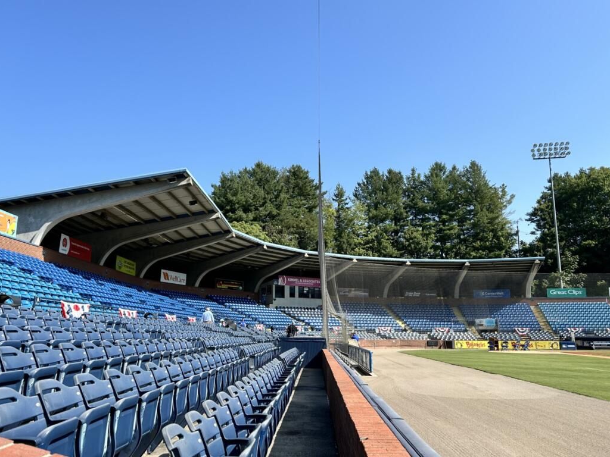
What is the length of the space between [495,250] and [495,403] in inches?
2295

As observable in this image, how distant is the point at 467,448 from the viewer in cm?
658

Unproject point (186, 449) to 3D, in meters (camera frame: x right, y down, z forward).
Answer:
(-0.76, 1.42, 2.78)

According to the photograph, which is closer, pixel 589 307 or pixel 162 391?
pixel 162 391

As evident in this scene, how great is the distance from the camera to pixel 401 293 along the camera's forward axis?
4681 centimetres

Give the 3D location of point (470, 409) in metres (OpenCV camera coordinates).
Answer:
(3.68, 4.04, 9.90)

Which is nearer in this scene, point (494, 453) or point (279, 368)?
point (494, 453)

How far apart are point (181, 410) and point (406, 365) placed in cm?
1817

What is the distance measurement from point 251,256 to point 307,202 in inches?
1322

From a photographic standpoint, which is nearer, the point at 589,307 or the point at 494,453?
the point at 494,453

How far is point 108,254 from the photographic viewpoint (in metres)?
28.2

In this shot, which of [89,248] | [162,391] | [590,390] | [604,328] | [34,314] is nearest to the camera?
[162,391]

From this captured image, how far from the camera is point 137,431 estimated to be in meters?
4.11

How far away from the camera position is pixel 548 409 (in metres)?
9.97

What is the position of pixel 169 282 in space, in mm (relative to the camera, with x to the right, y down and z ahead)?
(-11440, 4592, 36464)

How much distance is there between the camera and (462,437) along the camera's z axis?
7.37 metres

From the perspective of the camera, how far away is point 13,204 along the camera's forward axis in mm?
21380

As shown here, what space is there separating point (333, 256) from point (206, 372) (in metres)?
34.4

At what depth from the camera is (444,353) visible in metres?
32.0

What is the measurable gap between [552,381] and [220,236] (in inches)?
858

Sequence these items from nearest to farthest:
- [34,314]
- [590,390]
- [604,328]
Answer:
[34,314]
[590,390]
[604,328]

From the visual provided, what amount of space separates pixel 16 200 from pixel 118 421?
21.6m

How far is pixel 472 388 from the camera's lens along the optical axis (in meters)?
13.3
